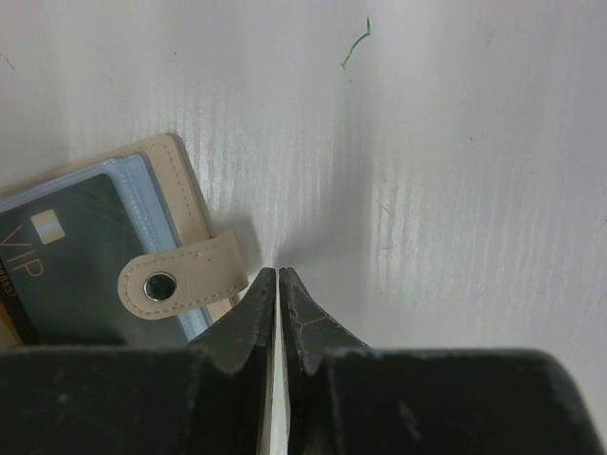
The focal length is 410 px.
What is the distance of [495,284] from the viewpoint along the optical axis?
15.6cm

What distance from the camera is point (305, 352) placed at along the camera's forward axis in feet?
0.243

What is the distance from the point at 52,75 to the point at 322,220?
113mm

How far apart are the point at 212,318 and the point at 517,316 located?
0.117 metres

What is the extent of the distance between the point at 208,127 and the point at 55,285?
8.9 cm

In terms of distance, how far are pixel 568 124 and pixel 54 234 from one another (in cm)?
19.0

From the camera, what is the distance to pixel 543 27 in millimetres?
135

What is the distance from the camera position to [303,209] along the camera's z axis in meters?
0.152

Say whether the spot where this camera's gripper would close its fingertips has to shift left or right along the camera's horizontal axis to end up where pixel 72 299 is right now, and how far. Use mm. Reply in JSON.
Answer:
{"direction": "left", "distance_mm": 83}

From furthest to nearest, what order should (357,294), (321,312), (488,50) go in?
(357,294) > (488,50) > (321,312)

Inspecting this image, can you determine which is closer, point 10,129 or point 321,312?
point 321,312

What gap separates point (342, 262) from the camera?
156 mm

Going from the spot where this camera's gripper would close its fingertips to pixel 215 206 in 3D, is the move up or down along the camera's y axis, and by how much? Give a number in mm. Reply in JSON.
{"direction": "up", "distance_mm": 25}

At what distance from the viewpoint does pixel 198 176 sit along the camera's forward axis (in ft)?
0.495

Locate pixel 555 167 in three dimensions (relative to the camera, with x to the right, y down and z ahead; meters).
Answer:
(0.086, -0.021, 0.145)

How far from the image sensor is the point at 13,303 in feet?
0.531

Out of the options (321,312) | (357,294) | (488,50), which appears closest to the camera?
(321,312)

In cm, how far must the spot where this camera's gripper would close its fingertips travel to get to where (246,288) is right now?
1.5

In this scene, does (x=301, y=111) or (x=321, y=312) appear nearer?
(x=321, y=312)

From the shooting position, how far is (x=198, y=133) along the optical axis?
14.7 centimetres

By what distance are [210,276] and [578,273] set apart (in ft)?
0.441

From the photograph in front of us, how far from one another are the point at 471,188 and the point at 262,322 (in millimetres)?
95

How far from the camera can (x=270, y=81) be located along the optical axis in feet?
0.465

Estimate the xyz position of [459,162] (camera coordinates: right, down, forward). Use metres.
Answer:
(0.054, -0.023, 0.146)

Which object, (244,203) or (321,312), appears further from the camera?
(244,203)

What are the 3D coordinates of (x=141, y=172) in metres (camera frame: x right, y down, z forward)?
(-0.060, -0.020, 0.149)

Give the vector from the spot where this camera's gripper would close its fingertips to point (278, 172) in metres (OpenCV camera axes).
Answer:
(0.001, -0.037, 0.000)
